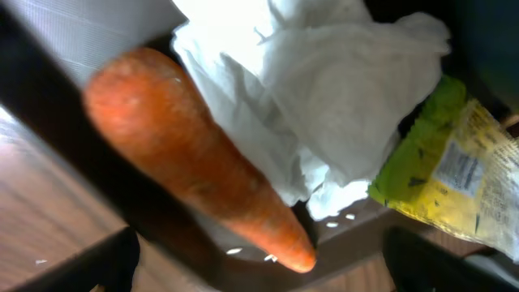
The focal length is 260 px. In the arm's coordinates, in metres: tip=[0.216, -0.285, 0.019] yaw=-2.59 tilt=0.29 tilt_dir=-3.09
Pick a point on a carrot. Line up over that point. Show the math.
Carrot: at (144, 104)
Where the gripper would land: (255, 228)
Offset right in the picture ≈ -0.027 m
Offset up in the picture ≈ 0.054 m
Picture right, in the arm's axes = (cos(yaw), sin(yaw)) = (cos(-2.59), sin(-2.59)) = (-0.852, -0.524)
Picture up, in the arm's axes = (-sin(yaw), cos(yaw)) = (0.524, -0.852)
Move = offset right * picture right + offset up * picture up = -0.027 * (-0.852, -0.524) + 0.054 * (0.524, -0.852) = (0.051, -0.032) m
New position = tip + move = (0.216, -0.285) + (0.051, -0.032) = (0.267, -0.317) m
Length of the move = sqrt(0.051^2 + (-0.032)^2) = 0.060 m
Lined up already (within 0.02 m)? 0.060 >= 0.02, so no
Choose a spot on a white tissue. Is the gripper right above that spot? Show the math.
White tissue: at (312, 76)
Where the gripper would land: (255, 228)
Offset right in the picture ≈ 0.018 m
Offset up in the picture ≈ 0.057 m
Picture right, in the arm's axes = (cos(yaw), sin(yaw)) = (cos(-2.59), sin(-2.59)) = (-0.852, -0.524)
Picture up, in the arm's axes = (-sin(yaw), cos(yaw)) = (0.524, -0.852)
Move = offset right * picture right + offset up * picture up = 0.018 * (-0.852, -0.524) + 0.057 * (0.524, -0.852) = (0.015, -0.058) m
New position = tip + move = (0.216, -0.285) + (0.015, -0.058) = (0.231, -0.343) m
Length of the move = sqrt(0.015^2 + (-0.058)^2) = 0.060 m
Lined up (within 0.02 m)? 0.060 >= 0.02, so no
